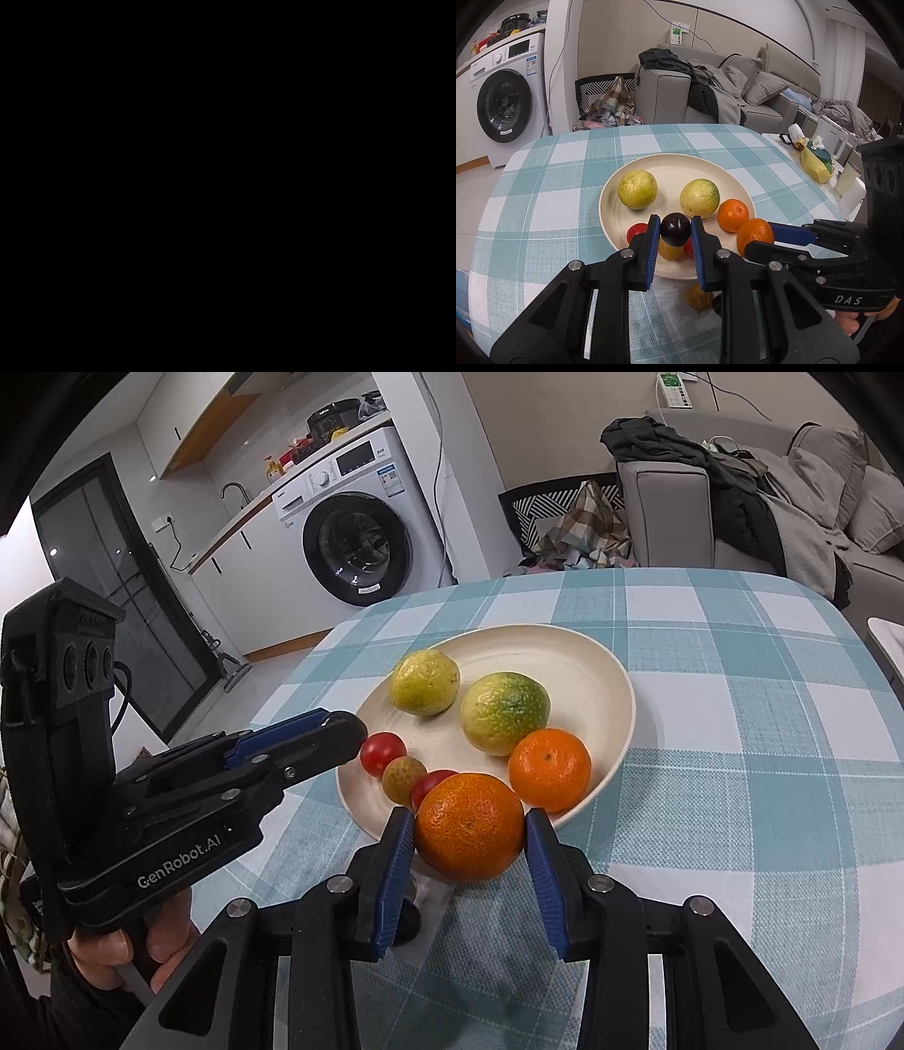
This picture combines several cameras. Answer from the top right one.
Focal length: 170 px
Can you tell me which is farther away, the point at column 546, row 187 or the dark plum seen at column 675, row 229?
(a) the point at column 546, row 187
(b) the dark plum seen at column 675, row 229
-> (a) the point at column 546, row 187
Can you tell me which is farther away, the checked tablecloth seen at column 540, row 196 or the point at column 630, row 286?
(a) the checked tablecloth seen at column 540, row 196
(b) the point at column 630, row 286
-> (a) the checked tablecloth seen at column 540, row 196
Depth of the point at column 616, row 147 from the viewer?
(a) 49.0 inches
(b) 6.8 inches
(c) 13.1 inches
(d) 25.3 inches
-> (c) 13.1 inches
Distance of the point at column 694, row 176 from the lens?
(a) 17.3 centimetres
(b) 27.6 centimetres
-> (b) 27.6 centimetres
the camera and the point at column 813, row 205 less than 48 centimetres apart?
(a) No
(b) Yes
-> (b) Yes
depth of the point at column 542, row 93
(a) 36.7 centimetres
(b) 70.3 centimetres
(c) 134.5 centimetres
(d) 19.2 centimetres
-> (b) 70.3 centimetres
